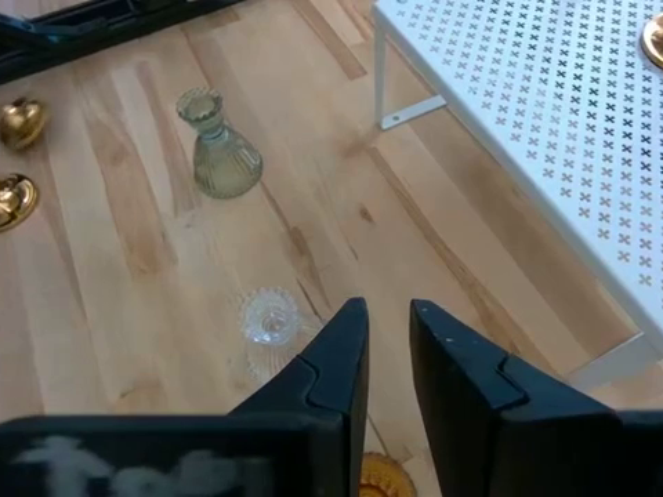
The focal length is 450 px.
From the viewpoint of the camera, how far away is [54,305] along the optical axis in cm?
40.4

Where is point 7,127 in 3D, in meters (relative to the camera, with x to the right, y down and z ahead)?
(-0.342, -0.128, 0.487)

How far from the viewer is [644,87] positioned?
0.289 m

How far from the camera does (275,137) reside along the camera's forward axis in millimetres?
474

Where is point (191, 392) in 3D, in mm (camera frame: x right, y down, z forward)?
(-110, 113, 359)

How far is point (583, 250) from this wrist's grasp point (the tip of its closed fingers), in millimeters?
186

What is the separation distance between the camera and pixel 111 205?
450 millimetres

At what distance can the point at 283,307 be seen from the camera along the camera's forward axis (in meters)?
0.302

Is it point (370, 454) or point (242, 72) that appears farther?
point (242, 72)

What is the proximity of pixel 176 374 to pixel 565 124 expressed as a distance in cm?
34.1

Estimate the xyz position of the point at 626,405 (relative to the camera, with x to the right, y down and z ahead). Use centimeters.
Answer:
(22.2, 11.8, 32.5)

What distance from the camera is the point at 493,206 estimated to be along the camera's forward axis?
0.414 m

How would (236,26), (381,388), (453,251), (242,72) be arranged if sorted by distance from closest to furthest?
(381,388)
(453,251)
(242,72)
(236,26)

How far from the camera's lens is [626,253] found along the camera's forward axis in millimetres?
235

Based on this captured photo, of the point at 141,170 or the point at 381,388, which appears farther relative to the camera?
the point at 141,170

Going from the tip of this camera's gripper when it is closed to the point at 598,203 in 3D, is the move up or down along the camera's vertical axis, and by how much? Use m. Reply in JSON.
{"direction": "up", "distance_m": 0.043}

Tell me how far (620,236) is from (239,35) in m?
0.491

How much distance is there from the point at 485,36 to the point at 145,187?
34.2 centimetres

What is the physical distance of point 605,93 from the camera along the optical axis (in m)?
0.290

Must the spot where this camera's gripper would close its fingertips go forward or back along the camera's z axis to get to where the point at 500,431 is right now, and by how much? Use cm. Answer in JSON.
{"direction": "back", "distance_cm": 5.2}

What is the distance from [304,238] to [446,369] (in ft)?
1.126

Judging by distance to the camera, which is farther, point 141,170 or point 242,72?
point 242,72

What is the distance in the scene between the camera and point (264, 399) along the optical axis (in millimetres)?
62

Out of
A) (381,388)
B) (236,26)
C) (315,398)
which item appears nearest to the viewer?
(315,398)

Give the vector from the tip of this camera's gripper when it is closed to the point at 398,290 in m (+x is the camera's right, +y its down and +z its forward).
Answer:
(0.041, 0.019, 0.274)

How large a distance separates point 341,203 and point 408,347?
0.492 feet

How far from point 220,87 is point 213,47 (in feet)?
0.233
